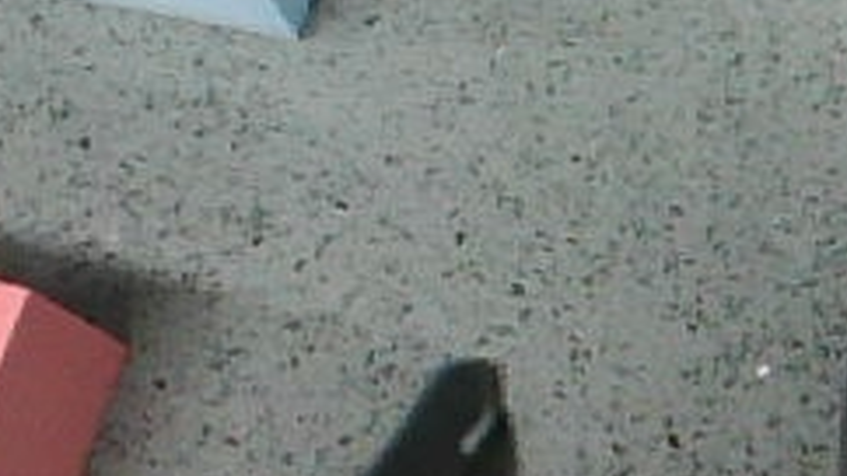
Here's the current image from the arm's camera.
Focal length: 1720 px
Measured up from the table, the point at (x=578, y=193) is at 0 millimeters.
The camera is 356 millimeters above the table.
